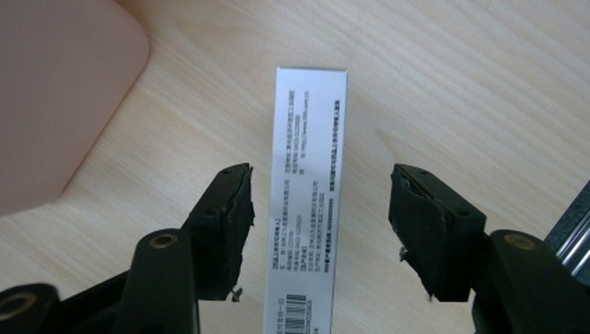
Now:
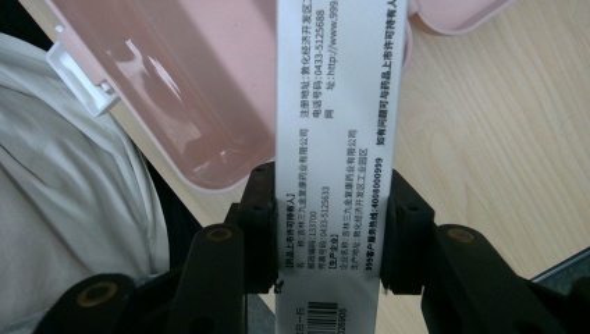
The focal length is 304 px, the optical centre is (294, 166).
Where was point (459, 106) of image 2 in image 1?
[312, 28]
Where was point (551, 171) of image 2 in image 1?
[490, 64]
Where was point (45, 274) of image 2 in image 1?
out of view
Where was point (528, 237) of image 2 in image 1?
[507, 170]
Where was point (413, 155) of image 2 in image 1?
hidden
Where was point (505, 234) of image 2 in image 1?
[472, 179]
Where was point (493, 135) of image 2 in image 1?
[379, 47]
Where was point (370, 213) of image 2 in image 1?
moved
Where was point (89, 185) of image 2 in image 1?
out of view
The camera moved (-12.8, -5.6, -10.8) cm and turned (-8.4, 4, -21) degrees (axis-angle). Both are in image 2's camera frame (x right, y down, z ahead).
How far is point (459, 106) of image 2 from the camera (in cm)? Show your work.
In image 1: (312, 28)
Lens distortion: small
With the camera's turn undone = (312, 28) rotated by (8.4, -4, 21) degrees = (352, -14)
Disparity in y = -14 - 106 = -120 px
Pixels from centre = -14 - 166 = -180 px
Depth = (focal length × move down - pixels from centre × move ahead) / disparity = (304 × (-5.6) - (-180) × (-10.8)) / (-120) = (-1702.4 - 1944) / (-120) = -3646.4 / (-120) = 30.4 cm
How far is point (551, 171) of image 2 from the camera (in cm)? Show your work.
In image 1: (490, 64)
Lens distortion: small
With the camera's turn undone = (490, 64) rotated by (8.4, -4, 21) degrees = (500, 94)
Disparity in y = 94 - 171 = -77 px
Pixels from centre = 94 - 166 = -72 px
Depth = (focal length × move down - pixels from centre × move ahead) / disparity = (304 × (-5.6) - (-72) × (-10.8)) / (-77) = (-1702.4 - 777.6) / (-77) = -2480 / (-77) = 32.2 cm
